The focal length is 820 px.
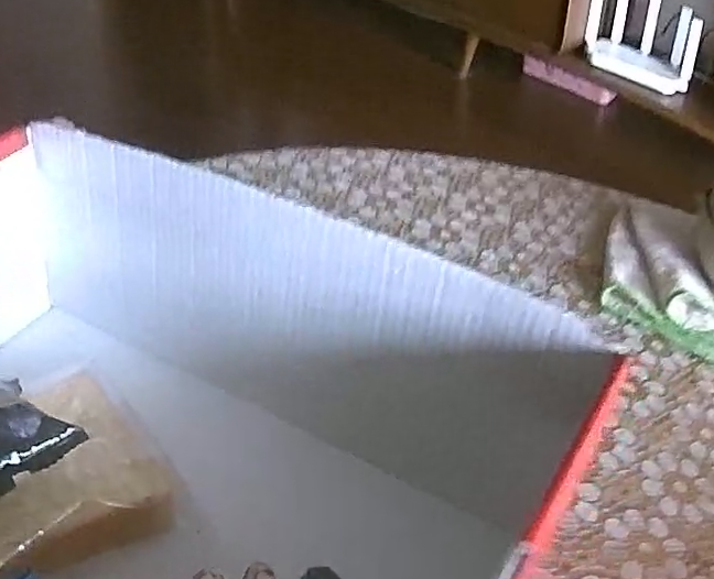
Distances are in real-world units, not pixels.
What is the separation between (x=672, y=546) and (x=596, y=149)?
5.094ft

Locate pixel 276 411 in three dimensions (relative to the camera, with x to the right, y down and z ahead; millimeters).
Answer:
(-36, 54, 362)

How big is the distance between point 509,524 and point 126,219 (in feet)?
0.684

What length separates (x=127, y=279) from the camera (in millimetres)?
369

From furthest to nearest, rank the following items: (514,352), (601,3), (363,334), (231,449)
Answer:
(601,3), (231,449), (363,334), (514,352)

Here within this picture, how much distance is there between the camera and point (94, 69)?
6.369 ft

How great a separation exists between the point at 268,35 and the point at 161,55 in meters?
0.310

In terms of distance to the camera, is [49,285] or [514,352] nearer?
[514,352]

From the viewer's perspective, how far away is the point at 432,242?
496 mm

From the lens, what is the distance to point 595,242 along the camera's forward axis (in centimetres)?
51.9

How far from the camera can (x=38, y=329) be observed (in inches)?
15.49

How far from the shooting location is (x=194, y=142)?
1658 millimetres

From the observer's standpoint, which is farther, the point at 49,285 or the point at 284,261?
the point at 49,285

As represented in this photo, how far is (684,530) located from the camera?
1.118 ft

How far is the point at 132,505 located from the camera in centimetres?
28.8

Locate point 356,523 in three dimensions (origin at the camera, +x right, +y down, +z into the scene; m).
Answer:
(0.001, 0.093, 0.323)

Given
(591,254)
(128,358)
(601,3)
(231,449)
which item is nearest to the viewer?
(231,449)

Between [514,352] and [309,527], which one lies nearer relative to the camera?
[514,352]

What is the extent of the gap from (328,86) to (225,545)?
1.703 m

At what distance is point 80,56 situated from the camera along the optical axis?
2.015 metres

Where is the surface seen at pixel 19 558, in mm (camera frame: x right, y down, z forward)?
(-118, 95, 263)

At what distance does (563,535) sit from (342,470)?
100 mm

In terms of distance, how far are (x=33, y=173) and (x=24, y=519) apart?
0.555 feet
